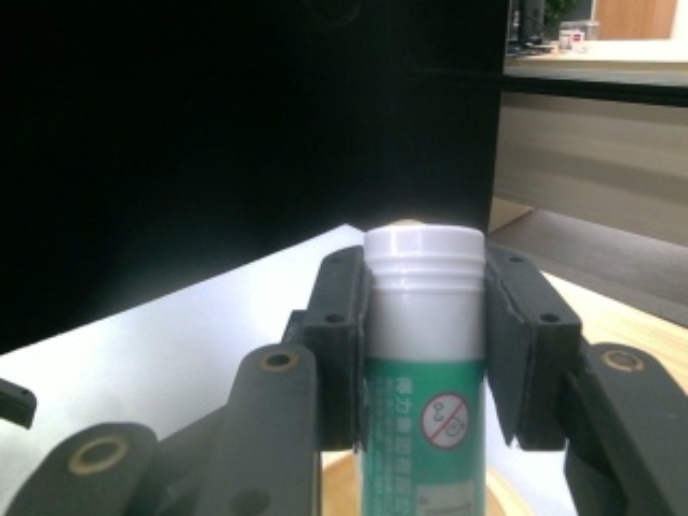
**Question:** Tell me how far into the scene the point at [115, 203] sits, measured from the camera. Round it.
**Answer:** ~85cm

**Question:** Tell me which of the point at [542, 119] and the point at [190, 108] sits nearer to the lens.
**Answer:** The point at [190, 108]

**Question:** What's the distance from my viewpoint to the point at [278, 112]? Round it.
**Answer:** ~98cm

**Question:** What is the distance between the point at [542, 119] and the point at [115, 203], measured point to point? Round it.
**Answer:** ~123cm

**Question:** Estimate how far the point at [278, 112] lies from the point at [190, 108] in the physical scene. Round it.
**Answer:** ~18cm

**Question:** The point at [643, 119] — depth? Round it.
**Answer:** ~120cm

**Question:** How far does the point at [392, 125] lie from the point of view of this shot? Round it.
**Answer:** ~114cm

